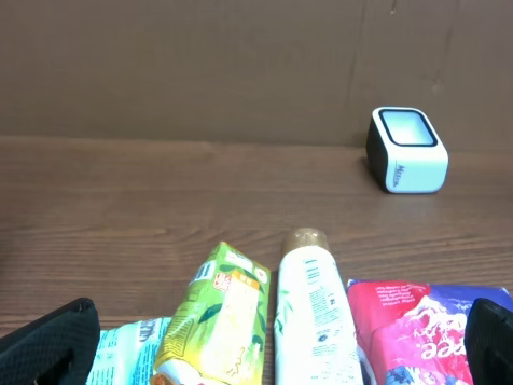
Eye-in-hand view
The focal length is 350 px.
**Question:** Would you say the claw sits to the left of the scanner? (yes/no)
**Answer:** Yes.

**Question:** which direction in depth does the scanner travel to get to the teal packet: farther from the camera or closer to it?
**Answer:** Closer.

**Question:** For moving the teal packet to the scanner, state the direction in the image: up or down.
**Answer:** Up.

